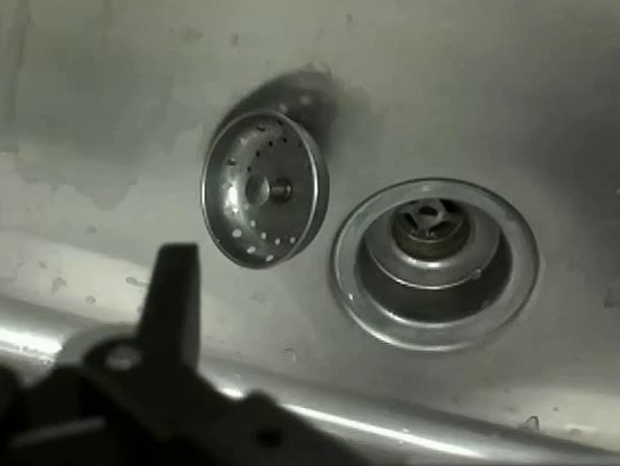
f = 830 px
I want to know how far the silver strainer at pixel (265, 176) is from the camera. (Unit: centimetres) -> roughly 44.5 centimetres
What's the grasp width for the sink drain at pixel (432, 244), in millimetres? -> roughly 114 millimetres
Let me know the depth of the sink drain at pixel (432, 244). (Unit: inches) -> roughly 18.9 inches
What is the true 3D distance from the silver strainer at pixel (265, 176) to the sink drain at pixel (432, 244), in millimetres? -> roughly 110 millimetres
